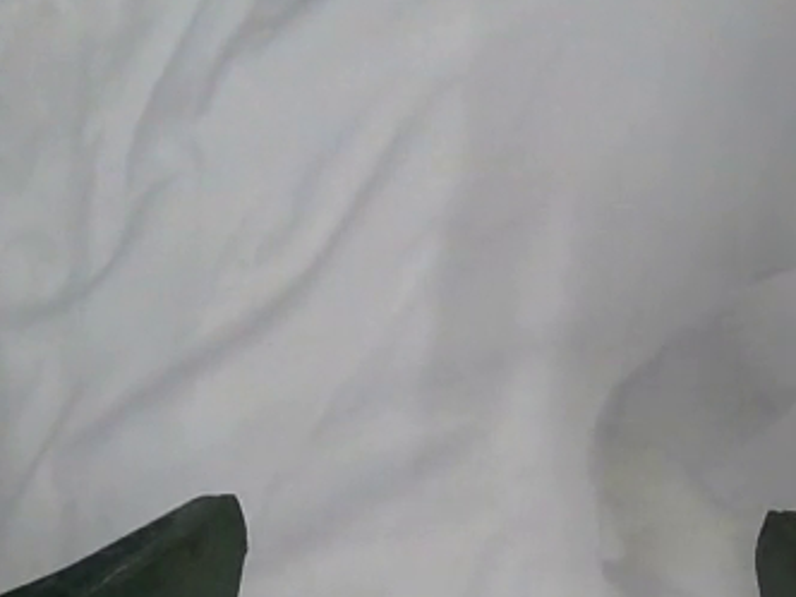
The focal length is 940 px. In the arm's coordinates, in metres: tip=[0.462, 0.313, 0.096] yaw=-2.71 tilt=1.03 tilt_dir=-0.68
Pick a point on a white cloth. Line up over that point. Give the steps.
White cloth: at (526, 219)
Going straight down, the gripper lands at: (686, 505)
Gap right in the picture ≈ -0.040 m
Gap up in the picture ≈ 0.067 m
Picture right, in the arm's axes = (cos(yaw), sin(yaw)) = (cos(-2.71), sin(-2.71)) = (-0.908, -0.418)
Picture up, in the arm's axes = (-sin(yaw), cos(yaw)) = (0.418, -0.908)
Move = gap right * picture right + gap up * picture up = -0.040 * (-0.908, -0.418) + 0.067 * (0.418, -0.908) = (0.064, -0.044) m
Target = tip + move = (0.462, 0.313) + (0.064, -0.044) = (0.526, 0.269) m
Distance to move = sqrt(0.064^2 + (-0.044)^2) = 0.078 m
Lined up before the move (within 0.02 m)? 0.078 >= 0.02, so no
